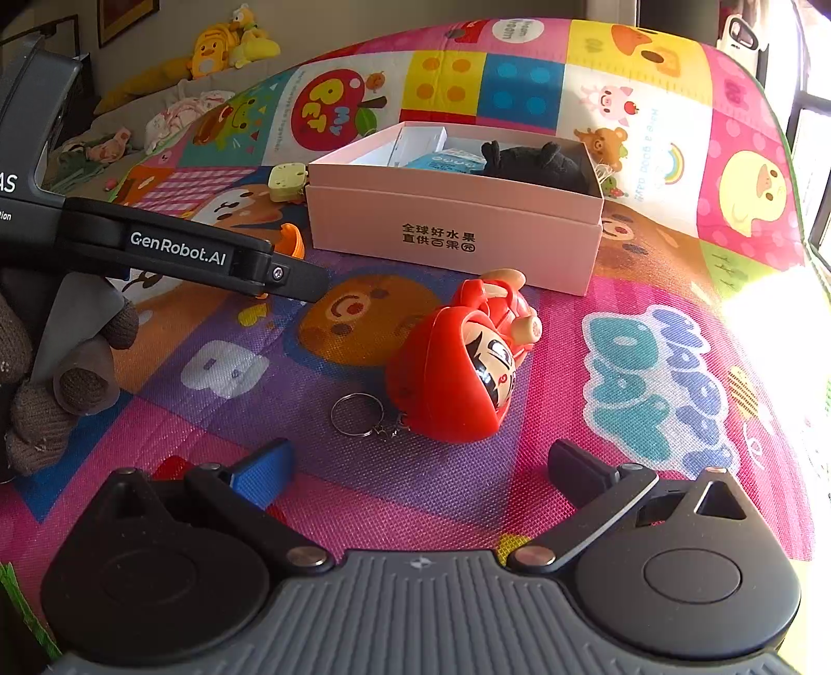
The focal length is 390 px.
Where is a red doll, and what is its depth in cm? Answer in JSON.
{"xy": [451, 378], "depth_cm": 12.5}
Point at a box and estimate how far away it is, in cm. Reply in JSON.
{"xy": [367, 207], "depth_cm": 24.2}
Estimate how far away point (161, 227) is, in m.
0.103
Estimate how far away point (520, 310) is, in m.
0.160
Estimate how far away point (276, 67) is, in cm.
100.4
